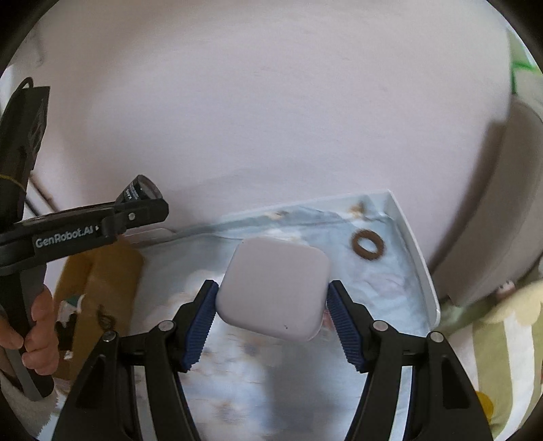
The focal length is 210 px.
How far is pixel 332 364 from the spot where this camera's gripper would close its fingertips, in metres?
0.146

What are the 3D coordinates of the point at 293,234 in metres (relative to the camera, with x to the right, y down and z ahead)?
(0.036, 0.007, 0.323)

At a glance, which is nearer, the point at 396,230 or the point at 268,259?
the point at 268,259

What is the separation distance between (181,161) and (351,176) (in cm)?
23.6

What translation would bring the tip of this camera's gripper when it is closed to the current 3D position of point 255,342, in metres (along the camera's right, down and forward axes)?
(-0.019, 0.100, 0.101)

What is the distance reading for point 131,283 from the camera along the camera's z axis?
12.23 inches

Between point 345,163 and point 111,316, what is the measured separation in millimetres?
417

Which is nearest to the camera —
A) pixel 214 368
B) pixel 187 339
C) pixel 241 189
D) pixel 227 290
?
pixel 187 339

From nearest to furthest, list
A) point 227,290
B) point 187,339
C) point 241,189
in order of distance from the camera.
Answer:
point 187,339, point 227,290, point 241,189

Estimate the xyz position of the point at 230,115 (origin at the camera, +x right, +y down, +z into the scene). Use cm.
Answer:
(-4.5, -13.0, 20.8)

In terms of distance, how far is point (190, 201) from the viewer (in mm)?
325

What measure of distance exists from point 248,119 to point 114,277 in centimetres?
32.0

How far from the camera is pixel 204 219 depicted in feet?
1.164

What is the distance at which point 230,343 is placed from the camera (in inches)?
9.25

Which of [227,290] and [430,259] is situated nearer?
[227,290]

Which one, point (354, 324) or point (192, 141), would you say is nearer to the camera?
point (354, 324)

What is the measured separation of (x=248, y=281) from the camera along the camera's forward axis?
0.379ft

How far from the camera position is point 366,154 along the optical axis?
0.232 meters

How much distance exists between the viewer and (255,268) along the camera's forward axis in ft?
0.393

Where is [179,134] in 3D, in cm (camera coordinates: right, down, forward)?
(-11.9, -12.6, 23.4)

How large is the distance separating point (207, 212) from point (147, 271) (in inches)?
6.83

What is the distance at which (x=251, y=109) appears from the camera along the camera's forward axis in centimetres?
20.1

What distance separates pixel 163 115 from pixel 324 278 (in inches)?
10.21

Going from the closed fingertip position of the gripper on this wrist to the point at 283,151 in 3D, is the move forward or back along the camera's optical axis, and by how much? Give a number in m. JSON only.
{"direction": "forward", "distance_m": 0.111}

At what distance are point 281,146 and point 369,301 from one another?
21.9cm

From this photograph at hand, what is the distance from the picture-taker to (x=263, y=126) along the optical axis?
21.6cm

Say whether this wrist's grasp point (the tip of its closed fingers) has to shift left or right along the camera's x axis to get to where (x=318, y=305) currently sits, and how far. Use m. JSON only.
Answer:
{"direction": "right", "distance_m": 0.025}
